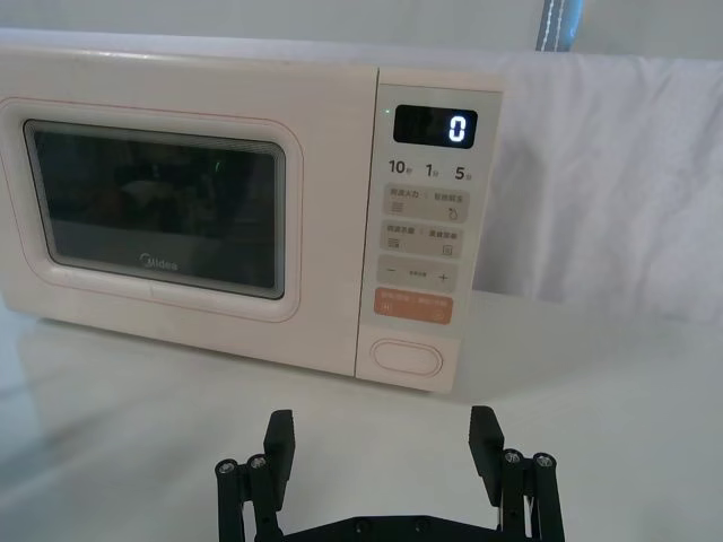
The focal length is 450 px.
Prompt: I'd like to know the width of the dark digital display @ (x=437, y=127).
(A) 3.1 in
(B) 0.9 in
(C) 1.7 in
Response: B

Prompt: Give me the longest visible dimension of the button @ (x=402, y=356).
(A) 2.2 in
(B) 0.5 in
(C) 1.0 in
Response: A

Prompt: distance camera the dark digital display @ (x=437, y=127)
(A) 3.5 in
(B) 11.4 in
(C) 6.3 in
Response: B

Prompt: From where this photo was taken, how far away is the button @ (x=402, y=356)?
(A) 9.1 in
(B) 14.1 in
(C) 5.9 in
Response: B

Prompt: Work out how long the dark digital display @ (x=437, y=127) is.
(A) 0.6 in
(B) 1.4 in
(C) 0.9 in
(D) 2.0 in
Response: D

